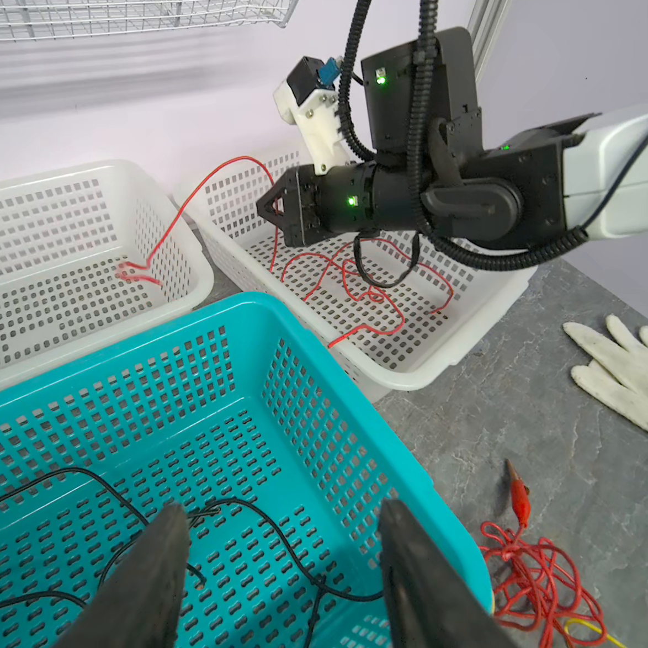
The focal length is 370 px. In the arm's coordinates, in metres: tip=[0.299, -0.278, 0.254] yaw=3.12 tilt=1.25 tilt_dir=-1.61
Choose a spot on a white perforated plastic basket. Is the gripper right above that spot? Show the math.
White perforated plastic basket: at (434, 366)
Spot straight below the gripper: (250, 644)
Error right in the image ≈ 0.137 m
Error up in the image ≈ 0.150 m
Image right, in the arm's axes = (cos(yaw), sin(yaw)) = (cos(3.12), sin(3.12)) = (-1.000, 0.022)
Image up, in the arm's axes = (-sin(yaw), cos(yaw)) = (-0.022, -1.000)
Move = error right × image right + error up × image up = 0.137 × (-1.000, 0.022) + 0.150 × (-0.022, -1.000) = (-0.140, -0.147) m
Goal = tip + move = (0.299, -0.278) + (-0.140, -0.147) = (0.159, -0.425) m
Length of the move = √((-0.140)² + (-0.147)²) = 0.203 m
Lined up (within 0.02 m)? 0.203 ≥ 0.02, so no
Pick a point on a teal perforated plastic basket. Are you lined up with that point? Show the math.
Teal perforated plastic basket: at (243, 308)
Spot straight below the gripper: (250, 644)
Error right in the image ≈ -0.016 m
Error up in the image ≈ 0.204 m
Image right, in the arm's axes = (cos(yaw), sin(yaw)) = (cos(3.12), sin(3.12)) = (-1.000, 0.022)
Image up, in the arm's axes = (-sin(yaw), cos(yaw)) = (-0.022, -1.000)
Move = error right × image right + error up × image up = -0.016 × (-1.000, 0.022) + 0.204 × (-0.022, -1.000) = (0.012, -0.204) m
Goal = tip + move = (0.299, -0.278) + (0.012, -0.204) = (0.311, -0.482) m
Length of the move = √(0.012² + (-0.204)²) = 0.204 m
Lined up (within 0.02 m)? 0.204 ≥ 0.02, so no
